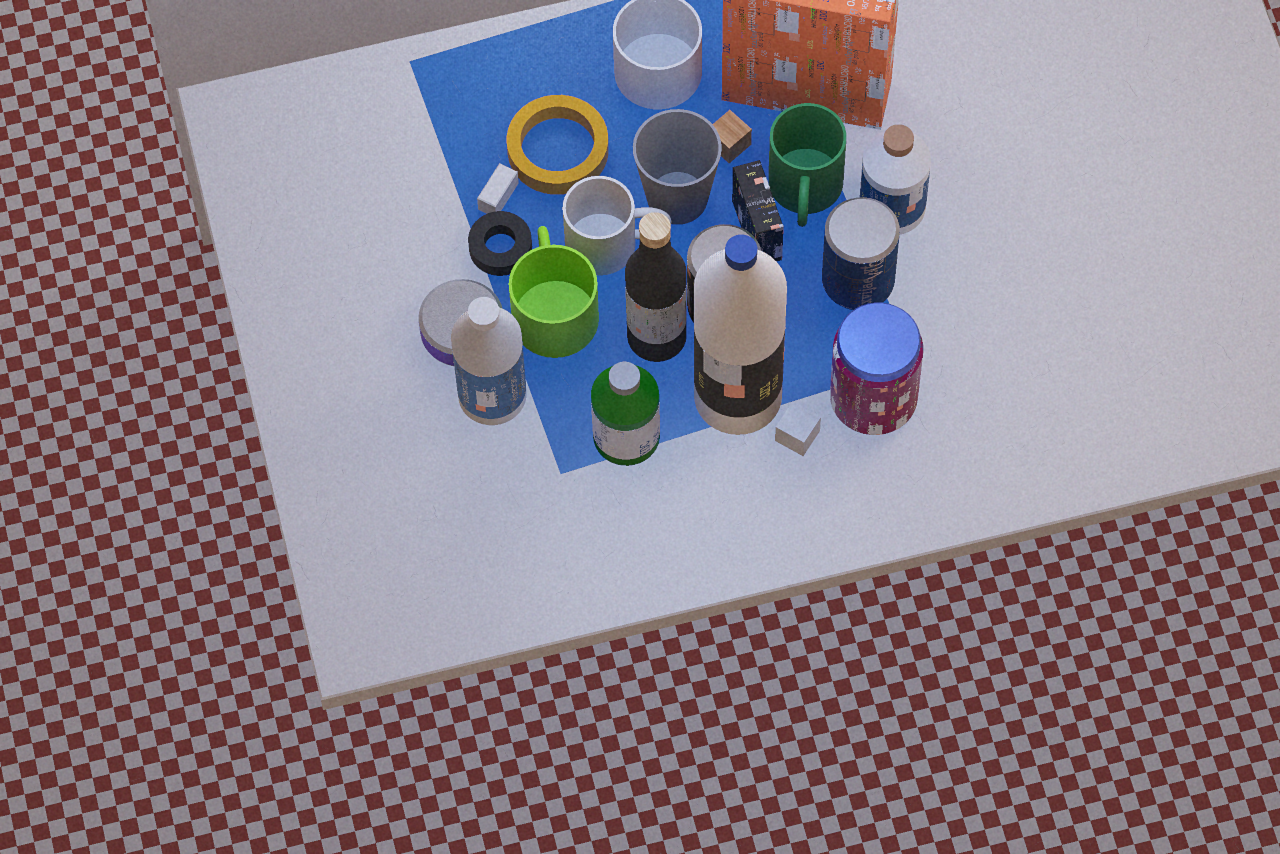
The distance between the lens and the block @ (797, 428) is 12.9 feet.
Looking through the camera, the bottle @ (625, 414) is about 12.6 feet away.
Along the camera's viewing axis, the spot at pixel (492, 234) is 13.3 feet out.
